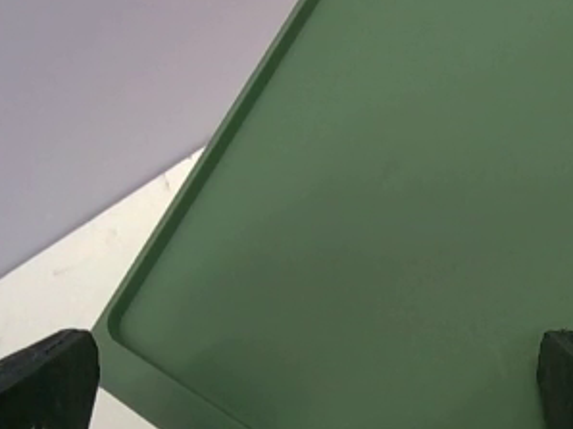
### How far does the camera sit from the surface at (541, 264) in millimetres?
Around 153 mm

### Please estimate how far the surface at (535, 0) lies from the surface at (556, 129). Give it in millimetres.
Around 38 mm

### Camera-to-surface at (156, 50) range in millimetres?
Around 397 mm

